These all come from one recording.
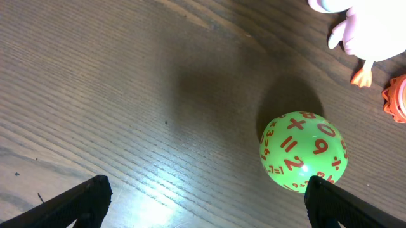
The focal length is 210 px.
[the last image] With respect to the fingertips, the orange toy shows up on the right side of the frame.
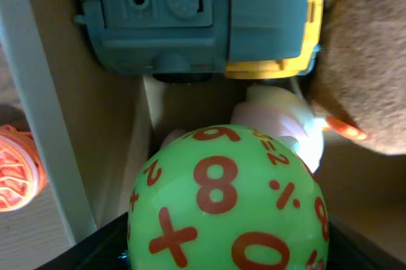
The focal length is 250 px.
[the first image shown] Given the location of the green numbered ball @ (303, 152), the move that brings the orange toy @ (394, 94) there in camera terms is 4.4 in to the left, 1.8 in down and 2.0 in back.
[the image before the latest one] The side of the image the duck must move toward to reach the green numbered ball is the left.
